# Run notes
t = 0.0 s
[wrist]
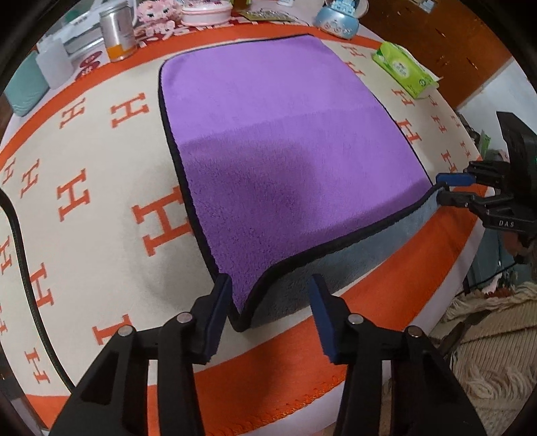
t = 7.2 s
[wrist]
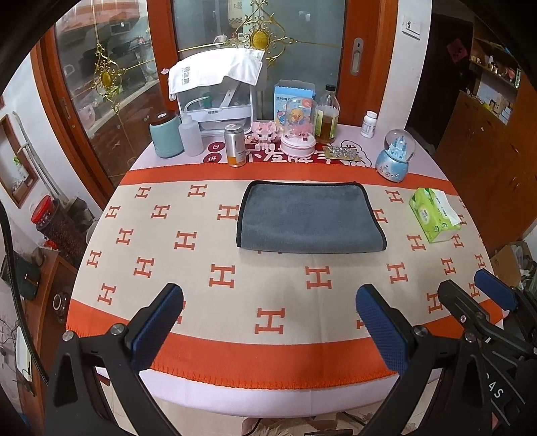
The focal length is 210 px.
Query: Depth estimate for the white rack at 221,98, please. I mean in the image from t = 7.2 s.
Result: 21.5 in
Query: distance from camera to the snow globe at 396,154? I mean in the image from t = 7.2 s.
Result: 18.6 in
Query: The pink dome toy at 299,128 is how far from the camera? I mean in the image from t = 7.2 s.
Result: 21.1 in
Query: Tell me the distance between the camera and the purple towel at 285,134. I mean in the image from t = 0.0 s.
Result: 7.2 in
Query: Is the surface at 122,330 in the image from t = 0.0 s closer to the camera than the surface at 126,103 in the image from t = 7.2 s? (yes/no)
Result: Yes
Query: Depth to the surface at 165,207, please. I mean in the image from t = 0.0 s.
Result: 5.9 in
